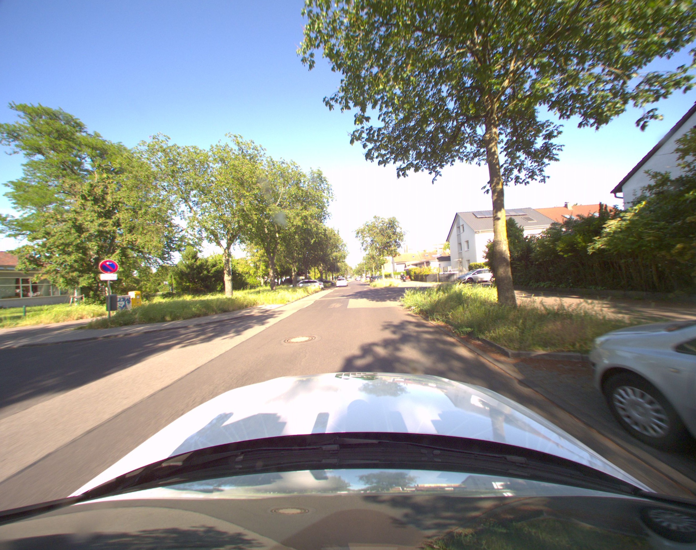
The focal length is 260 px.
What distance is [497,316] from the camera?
235 inches

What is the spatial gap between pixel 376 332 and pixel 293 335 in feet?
7.26

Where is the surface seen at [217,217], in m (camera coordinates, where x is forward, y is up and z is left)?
(12.46, 2.63, 6.47)

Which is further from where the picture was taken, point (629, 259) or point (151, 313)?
point (151, 313)

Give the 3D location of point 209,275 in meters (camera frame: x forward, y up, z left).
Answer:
(29.70, -0.23, 16.32)

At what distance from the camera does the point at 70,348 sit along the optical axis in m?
7.53

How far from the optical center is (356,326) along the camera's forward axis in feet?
25.6

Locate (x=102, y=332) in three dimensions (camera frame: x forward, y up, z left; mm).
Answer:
(9747, -2196, 9384)

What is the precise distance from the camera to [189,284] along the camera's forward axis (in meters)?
27.5

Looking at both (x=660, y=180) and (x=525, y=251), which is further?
(x=525, y=251)

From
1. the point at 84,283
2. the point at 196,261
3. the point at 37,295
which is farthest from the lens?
the point at 37,295

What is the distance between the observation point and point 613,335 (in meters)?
2.53

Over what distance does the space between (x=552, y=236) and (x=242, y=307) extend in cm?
1650

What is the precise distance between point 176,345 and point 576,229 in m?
15.2

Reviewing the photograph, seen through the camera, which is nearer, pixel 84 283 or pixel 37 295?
pixel 84 283

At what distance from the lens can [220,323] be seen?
10.4 meters

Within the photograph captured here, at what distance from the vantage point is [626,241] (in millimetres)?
8132

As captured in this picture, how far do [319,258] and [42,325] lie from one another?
33.8 m

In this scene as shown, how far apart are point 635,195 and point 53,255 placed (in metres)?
31.3

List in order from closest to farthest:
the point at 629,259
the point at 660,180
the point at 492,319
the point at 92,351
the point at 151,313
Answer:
the point at 492,319 → the point at 92,351 → the point at 660,180 → the point at 629,259 → the point at 151,313

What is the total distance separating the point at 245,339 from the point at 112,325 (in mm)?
7888

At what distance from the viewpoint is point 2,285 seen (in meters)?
29.1

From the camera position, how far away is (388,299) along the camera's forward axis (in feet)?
53.8
